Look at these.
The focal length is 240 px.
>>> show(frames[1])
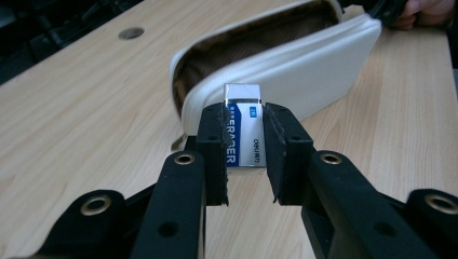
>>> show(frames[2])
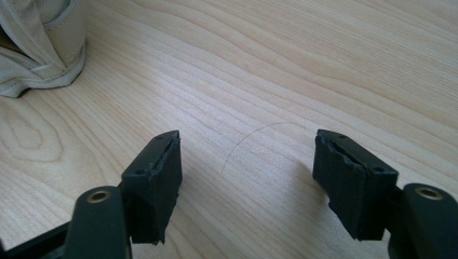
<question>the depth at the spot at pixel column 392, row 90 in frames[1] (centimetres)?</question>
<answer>The spot at pixel column 392, row 90 in frames[1] sits about 30.3 centimeters away.</answer>
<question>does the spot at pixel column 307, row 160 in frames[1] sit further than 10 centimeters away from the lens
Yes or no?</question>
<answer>No</answer>
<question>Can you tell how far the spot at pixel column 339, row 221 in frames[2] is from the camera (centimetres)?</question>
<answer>Its depth is about 10.0 centimeters.</answer>
